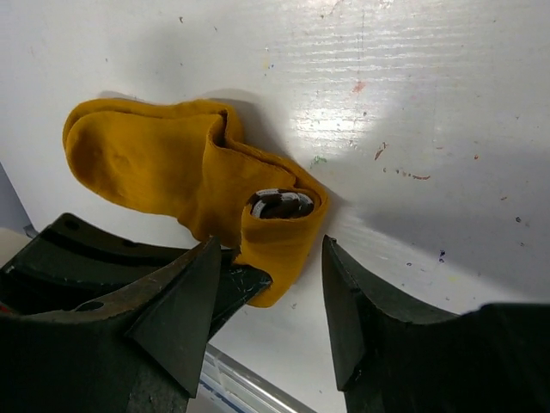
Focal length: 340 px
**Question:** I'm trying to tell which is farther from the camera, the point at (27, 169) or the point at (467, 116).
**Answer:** the point at (27, 169)

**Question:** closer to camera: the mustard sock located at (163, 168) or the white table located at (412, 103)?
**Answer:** the white table

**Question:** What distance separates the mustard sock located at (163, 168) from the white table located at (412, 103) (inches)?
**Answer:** 6.4 in

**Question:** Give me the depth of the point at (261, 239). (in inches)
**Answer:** 6.2 in

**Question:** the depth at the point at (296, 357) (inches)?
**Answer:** 9.8 in

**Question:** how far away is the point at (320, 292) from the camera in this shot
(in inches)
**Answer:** 7.9 in

